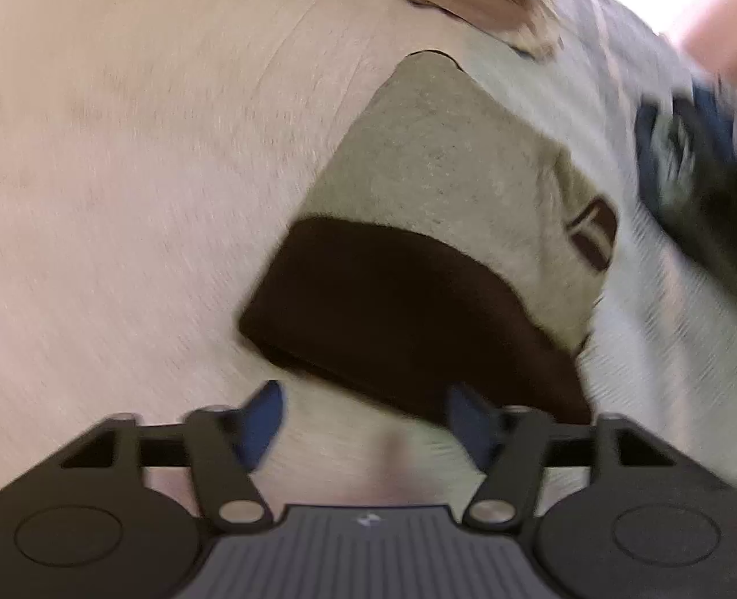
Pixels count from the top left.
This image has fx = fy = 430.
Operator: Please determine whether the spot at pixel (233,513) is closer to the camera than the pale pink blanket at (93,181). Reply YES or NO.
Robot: YES.
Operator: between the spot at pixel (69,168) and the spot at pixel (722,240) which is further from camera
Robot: The spot at pixel (722,240).
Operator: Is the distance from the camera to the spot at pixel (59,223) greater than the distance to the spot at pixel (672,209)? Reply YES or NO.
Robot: NO.
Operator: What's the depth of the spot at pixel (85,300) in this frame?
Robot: 21.3 centimetres.
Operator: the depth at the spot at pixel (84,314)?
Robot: 21.0 centimetres.
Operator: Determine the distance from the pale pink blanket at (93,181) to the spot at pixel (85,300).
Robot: 8.9 centimetres.
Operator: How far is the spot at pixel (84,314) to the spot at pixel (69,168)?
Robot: 11.4 centimetres.
